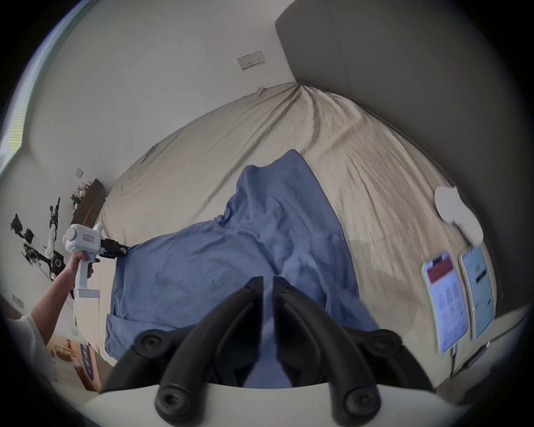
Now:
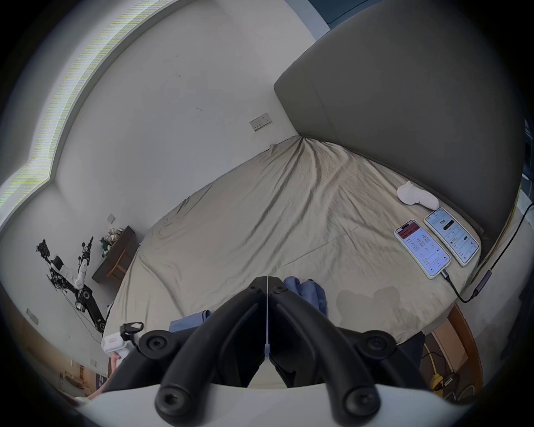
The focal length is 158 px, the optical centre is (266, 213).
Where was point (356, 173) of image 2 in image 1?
[373, 142]
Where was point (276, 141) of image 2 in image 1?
[267, 84]
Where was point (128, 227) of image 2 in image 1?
[96, 180]
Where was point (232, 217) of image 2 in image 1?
[187, 176]
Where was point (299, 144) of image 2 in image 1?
[295, 90]
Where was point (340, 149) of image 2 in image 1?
[351, 104]
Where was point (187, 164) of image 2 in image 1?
[157, 105]
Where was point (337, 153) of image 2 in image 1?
[345, 108]
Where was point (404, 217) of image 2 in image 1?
[437, 242]
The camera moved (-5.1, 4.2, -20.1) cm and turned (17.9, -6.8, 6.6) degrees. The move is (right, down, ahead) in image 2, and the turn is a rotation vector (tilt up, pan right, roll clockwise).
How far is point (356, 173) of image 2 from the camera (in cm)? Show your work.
Match in image 1: (373, 142)
Lens distortion: too large to triangulate
Estimated depth ≈ 51.8 cm
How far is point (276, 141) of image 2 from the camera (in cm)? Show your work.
Match in image 1: (267, 84)
Lens distortion: too large to triangulate
Estimated depth ≈ 137.1 cm
